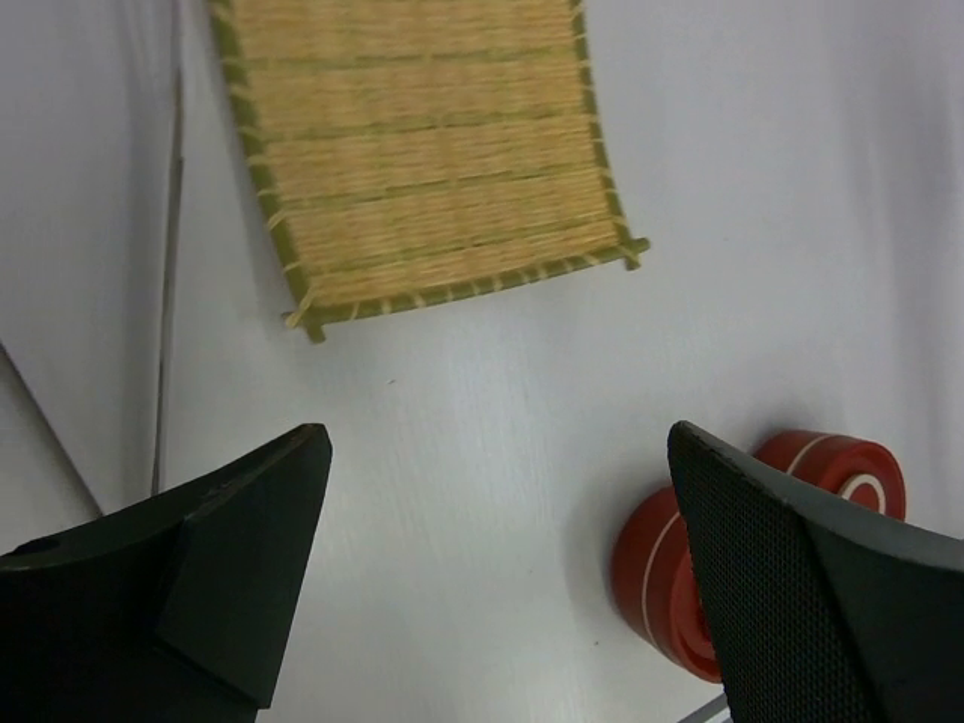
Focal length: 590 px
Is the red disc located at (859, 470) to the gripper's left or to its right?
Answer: Right.
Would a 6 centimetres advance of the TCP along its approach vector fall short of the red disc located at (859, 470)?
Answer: Yep.
